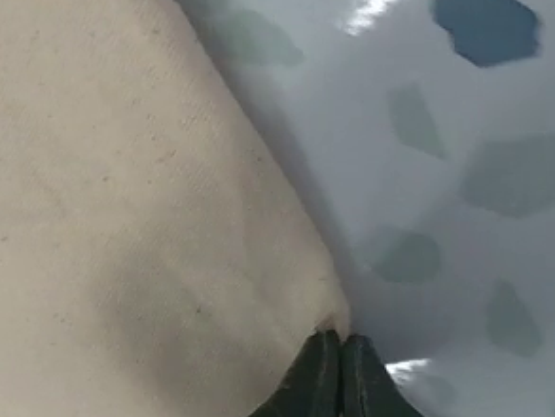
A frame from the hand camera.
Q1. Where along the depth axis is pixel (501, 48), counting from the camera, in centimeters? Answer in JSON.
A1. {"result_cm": 12.2}

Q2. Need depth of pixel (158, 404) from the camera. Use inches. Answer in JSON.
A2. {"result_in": 6.4}

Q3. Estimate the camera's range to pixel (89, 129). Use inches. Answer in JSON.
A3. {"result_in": 5.7}

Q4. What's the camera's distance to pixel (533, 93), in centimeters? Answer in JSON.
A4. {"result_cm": 12.3}

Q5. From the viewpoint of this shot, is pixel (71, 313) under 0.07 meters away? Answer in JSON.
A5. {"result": false}

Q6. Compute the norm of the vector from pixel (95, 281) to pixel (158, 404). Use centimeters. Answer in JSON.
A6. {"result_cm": 3.0}

